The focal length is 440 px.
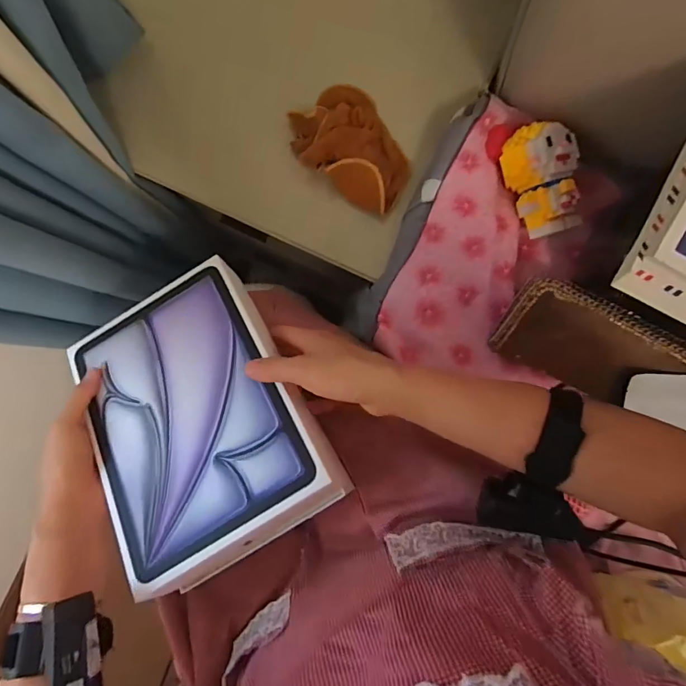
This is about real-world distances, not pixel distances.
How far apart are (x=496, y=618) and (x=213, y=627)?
0.948 feet

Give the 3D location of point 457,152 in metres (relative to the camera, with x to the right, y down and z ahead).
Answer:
(0.121, -0.201, 0.469)

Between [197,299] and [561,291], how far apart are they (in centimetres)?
36.5

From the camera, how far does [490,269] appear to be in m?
0.481

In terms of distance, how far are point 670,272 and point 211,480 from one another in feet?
1.247

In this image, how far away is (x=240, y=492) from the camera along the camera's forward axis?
14.66 inches

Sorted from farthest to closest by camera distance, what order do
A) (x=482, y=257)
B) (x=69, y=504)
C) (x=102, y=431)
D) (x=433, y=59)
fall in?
(x=433, y=59) → (x=482, y=257) → (x=102, y=431) → (x=69, y=504)

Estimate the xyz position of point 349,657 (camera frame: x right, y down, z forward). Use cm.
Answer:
(0.4, 21.0, 29.6)

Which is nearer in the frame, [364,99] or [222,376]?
[222,376]

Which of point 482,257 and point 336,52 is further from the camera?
point 336,52

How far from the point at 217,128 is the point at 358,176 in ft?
1.107

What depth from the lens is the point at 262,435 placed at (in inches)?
15.21

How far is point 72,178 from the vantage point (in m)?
0.482

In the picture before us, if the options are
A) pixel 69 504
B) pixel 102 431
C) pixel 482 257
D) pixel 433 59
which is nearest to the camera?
pixel 69 504

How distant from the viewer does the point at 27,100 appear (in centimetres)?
41.4

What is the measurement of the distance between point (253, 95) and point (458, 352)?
52.4 cm

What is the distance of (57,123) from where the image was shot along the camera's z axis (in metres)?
0.445

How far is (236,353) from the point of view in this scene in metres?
0.420

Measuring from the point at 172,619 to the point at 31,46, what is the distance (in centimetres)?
54.9

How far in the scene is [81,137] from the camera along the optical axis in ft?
1.544

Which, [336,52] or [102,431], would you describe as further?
[336,52]

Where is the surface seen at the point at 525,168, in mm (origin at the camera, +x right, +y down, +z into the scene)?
(185, -176, 449)

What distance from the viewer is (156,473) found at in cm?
39.6
